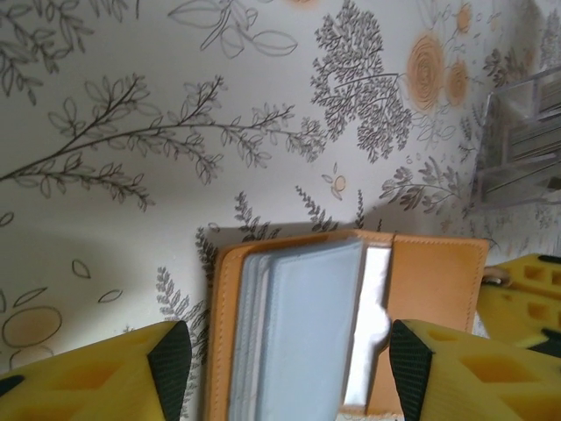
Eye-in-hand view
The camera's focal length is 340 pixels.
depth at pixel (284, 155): 5.4 inches
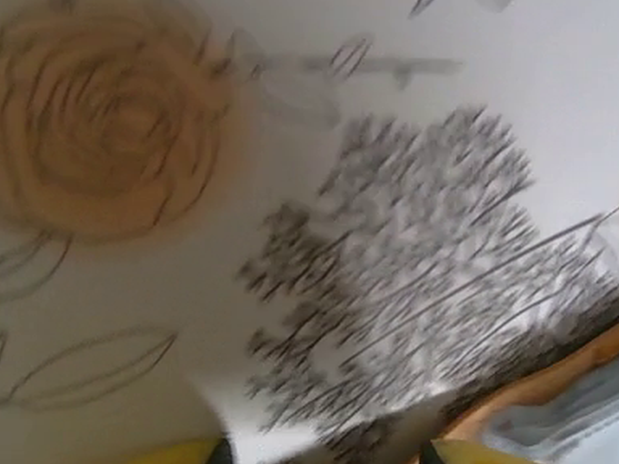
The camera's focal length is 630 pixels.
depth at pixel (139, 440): 3.4 inches
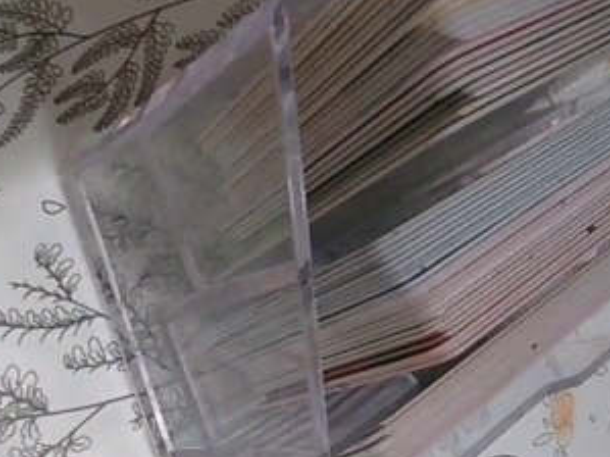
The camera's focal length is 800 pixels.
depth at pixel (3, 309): 5.3 inches
